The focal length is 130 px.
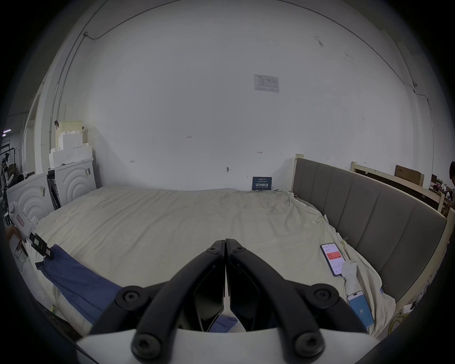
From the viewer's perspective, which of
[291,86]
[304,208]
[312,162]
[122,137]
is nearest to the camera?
[304,208]

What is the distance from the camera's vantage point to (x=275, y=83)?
3.065 ft

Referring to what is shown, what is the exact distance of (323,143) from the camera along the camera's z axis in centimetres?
106.6

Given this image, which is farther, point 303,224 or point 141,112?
point 141,112

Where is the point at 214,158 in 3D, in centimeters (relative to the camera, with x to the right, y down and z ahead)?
(-10.8, -20.5, 113.5)

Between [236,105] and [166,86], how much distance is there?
2.237 feet

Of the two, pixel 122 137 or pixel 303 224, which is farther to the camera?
pixel 122 137

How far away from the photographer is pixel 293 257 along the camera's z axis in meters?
0.408

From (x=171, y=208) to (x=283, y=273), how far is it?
69.8cm

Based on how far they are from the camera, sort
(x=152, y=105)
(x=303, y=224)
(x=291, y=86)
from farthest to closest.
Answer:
(x=152, y=105) → (x=291, y=86) → (x=303, y=224)

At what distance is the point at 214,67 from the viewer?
90.4cm

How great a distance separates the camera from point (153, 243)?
1.540ft

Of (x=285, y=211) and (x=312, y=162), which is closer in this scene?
(x=285, y=211)

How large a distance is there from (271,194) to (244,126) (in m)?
0.599

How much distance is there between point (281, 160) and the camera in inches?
44.36

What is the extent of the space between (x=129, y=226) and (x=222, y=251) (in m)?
0.707

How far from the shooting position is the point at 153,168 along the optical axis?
1165 mm

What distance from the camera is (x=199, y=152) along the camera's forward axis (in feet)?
3.686

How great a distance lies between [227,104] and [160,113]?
609 millimetres

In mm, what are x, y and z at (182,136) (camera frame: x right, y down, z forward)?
(-394, -398, 1087)

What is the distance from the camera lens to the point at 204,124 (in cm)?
105.8

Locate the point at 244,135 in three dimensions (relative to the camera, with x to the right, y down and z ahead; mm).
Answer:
(136, -393, 1079)

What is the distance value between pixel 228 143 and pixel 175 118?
525mm
